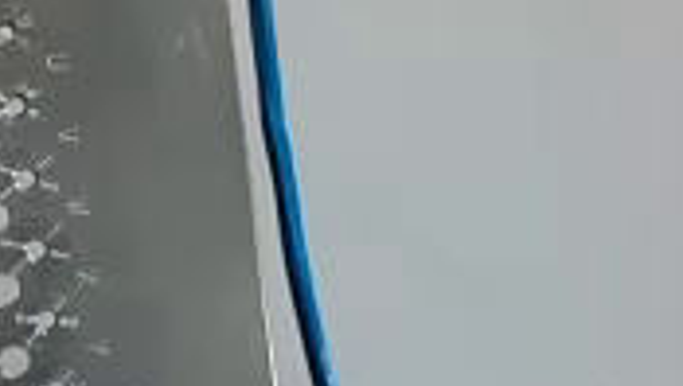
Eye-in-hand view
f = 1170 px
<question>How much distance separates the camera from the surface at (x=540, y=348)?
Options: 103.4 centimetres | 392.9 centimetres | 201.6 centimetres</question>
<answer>103.4 centimetres</answer>
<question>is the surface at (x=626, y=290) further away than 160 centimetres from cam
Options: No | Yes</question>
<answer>No</answer>
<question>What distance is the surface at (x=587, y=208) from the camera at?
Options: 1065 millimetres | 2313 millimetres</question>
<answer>1065 millimetres</answer>
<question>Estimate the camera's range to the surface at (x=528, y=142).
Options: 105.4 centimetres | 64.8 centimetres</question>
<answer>105.4 centimetres</answer>
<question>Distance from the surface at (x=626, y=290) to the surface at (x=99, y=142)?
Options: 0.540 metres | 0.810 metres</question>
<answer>0.810 metres</answer>
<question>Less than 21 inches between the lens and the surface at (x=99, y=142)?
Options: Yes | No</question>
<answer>Yes</answer>
